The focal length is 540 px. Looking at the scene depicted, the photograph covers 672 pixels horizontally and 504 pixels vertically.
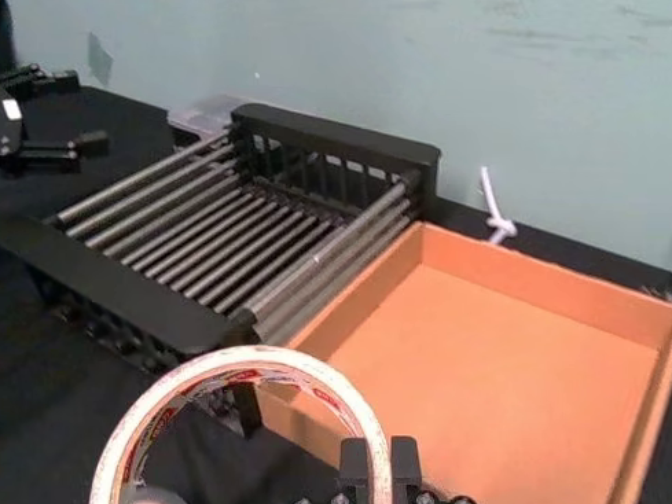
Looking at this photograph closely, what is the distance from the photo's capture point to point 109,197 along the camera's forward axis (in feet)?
1.413

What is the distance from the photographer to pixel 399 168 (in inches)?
17.18

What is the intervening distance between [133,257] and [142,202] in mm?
47

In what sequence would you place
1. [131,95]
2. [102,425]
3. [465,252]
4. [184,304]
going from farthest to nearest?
[131,95]
[465,252]
[102,425]
[184,304]

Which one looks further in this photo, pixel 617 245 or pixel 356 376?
pixel 617 245

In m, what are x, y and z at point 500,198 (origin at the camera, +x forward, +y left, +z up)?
(0.513, -0.157, 0.051)

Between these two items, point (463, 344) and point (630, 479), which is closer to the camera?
point (630, 479)

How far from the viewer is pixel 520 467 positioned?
295mm

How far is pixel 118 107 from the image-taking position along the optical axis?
31.71 inches

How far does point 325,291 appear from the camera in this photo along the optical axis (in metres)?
0.356

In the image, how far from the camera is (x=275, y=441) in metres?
0.321

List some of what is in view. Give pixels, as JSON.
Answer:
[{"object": "white tape", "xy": [246, 363]}]

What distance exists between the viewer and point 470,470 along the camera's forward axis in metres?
0.296

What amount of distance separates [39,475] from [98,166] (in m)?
0.420

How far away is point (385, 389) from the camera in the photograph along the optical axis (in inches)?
13.74

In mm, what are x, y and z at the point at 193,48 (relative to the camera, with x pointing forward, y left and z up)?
(699, 178, 253)

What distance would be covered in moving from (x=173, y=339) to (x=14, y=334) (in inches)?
8.54

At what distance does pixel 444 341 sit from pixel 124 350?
227mm
